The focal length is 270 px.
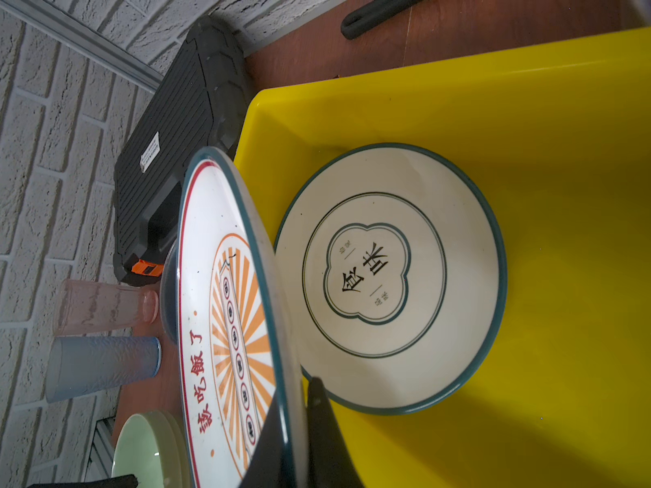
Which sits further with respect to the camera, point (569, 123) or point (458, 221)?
point (458, 221)

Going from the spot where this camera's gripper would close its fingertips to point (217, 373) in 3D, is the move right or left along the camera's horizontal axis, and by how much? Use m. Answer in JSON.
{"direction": "left", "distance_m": 0.064}

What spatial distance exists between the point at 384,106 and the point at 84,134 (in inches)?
25.24

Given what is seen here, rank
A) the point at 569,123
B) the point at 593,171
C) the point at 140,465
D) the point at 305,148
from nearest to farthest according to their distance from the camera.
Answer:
the point at 569,123, the point at 593,171, the point at 305,148, the point at 140,465

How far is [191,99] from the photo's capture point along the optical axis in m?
0.38

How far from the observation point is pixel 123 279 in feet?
1.46

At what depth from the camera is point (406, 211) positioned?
0.23 metres

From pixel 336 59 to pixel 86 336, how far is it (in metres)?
0.52

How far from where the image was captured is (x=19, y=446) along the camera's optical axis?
47.1cm

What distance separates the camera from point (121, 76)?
0.56 m

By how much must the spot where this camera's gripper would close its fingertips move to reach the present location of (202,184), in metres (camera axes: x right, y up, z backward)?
(-0.064, 0.082, -0.063)

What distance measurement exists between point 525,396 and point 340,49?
35.6 cm

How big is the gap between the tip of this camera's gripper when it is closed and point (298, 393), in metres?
0.03

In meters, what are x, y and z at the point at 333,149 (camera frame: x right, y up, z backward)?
(0.007, 0.092, -0.286)

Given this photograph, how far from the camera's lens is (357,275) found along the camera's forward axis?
0.24m

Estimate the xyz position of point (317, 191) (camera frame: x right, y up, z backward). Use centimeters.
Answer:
(-0.9, 4.9, -26.9)

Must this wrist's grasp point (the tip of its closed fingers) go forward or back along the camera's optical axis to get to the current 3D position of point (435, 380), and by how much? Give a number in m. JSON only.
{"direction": "forward", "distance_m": 0.092}

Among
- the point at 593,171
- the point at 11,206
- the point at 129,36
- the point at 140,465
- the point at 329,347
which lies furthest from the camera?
the point at 129,36

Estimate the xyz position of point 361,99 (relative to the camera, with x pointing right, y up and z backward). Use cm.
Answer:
(2.3, 9.1, -18.4)

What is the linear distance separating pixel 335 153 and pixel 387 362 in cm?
19.6

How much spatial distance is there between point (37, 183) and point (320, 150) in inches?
21.98

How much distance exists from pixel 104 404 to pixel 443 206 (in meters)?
0.79

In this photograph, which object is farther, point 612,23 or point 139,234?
point 139,234

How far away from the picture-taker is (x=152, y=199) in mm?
398

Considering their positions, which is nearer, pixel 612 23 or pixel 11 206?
pixel 612 23

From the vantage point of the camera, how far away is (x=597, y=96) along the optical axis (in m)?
0.13

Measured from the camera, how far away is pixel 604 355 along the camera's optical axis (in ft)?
0.56
